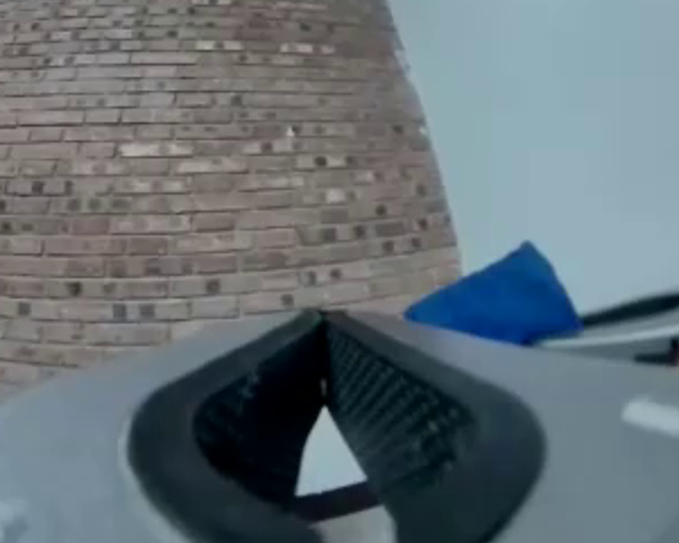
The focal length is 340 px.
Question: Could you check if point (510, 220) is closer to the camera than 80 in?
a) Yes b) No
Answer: a) Yes

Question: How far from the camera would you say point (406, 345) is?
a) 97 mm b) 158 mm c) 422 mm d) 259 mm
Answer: a) 97 mm

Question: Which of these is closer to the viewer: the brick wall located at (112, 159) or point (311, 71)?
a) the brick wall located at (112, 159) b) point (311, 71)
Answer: a) the brick wall located at (112, 159)

